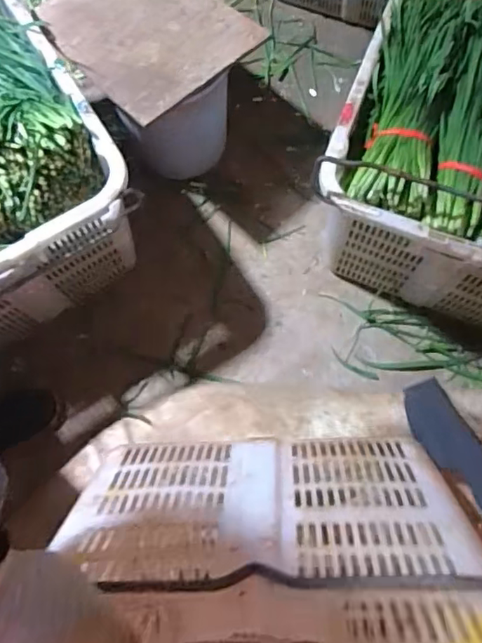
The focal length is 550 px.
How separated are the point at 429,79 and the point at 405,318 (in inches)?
19.94

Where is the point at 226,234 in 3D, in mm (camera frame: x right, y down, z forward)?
(-33, -202, 1239)

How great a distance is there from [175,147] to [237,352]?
1.498 ft

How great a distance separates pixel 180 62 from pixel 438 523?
844mm

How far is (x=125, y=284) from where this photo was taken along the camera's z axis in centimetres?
120.2

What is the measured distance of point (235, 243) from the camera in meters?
1.240

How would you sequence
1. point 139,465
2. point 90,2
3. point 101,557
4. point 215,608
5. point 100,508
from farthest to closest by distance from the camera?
point 90,2, point 139,465, point 100,508, point 101,557, point 215,608

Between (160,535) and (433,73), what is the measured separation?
2.528 ft

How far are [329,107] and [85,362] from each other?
0.830m

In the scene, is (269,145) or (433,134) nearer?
(433,134)

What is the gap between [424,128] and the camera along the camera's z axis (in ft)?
2.812

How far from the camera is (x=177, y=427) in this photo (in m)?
0.938

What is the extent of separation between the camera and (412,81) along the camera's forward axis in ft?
2.881

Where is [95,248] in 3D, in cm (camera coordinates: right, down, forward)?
(-26.5, -14.0, 100.9)

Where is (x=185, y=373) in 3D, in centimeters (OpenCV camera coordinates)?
(-11.3, 9.3, 118.6)

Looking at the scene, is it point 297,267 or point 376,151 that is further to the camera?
point 297,267

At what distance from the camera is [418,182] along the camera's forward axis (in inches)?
31.11

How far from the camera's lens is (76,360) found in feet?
3.886

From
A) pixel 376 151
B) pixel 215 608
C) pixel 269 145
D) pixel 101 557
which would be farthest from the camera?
pixel 269 145

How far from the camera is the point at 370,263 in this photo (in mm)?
1062

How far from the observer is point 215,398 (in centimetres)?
94.7

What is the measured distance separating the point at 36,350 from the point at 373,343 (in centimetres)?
69.8

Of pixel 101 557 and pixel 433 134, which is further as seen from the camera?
pixel 433 134
